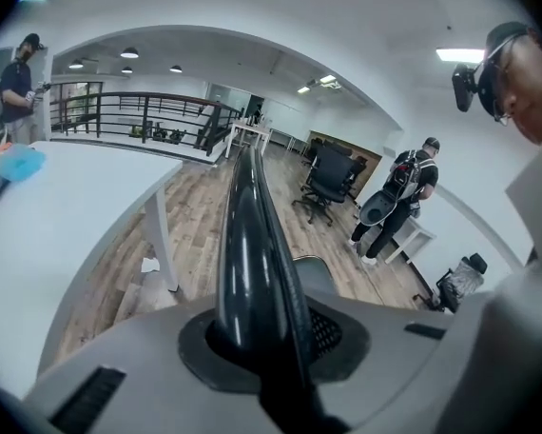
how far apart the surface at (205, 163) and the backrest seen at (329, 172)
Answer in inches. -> Around 81.7 in, point to point.
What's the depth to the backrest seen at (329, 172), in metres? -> Looks like 2.086 m.
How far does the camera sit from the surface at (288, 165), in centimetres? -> About 428.7 cm from the camera.
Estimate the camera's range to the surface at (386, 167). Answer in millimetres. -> Looks like 2812 mm.
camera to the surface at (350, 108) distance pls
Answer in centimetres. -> Somewhere near 406.4 cm.
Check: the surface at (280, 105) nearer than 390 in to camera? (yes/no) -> Yes.
